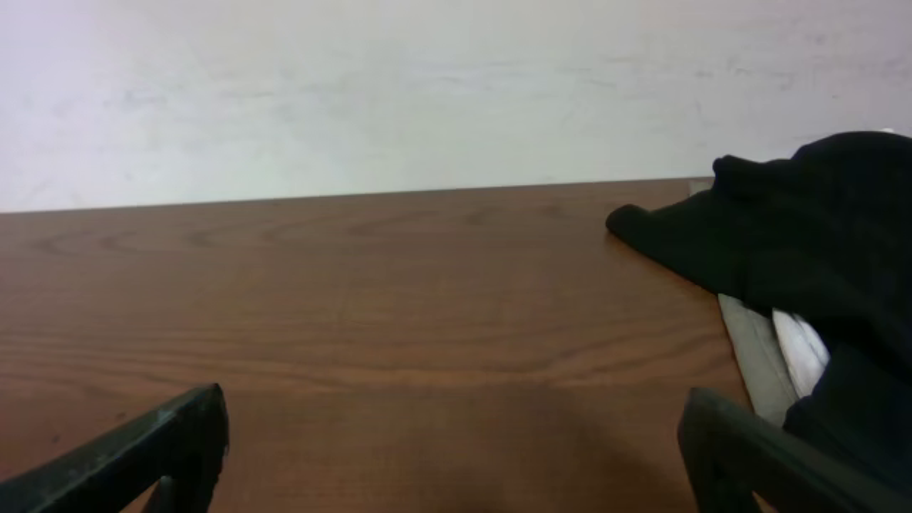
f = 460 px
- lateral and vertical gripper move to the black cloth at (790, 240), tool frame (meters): right 0.286; down 0.079
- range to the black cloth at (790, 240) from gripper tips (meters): 0.414
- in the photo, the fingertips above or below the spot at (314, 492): above
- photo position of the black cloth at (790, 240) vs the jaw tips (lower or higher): higher
